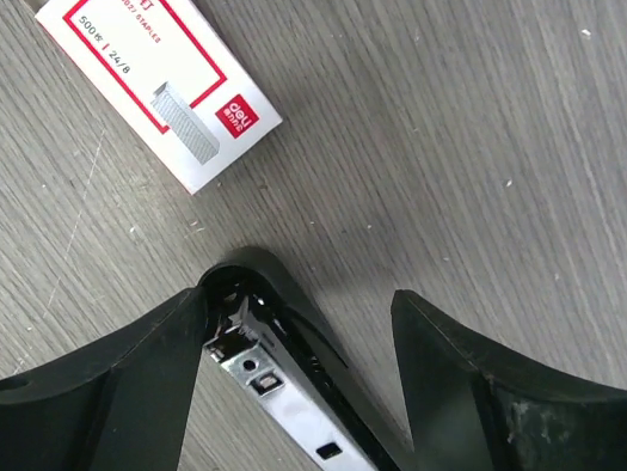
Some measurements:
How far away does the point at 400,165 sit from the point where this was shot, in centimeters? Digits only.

16.7

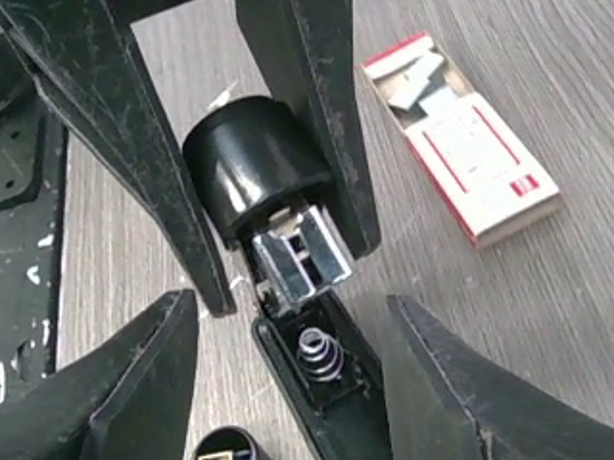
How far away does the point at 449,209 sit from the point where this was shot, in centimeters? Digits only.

32.2

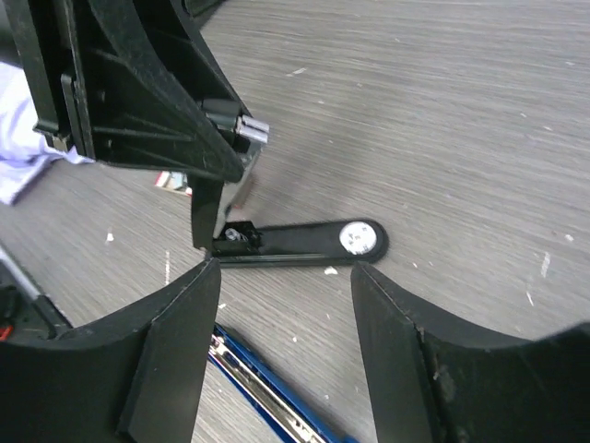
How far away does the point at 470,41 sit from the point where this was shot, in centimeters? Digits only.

34.1

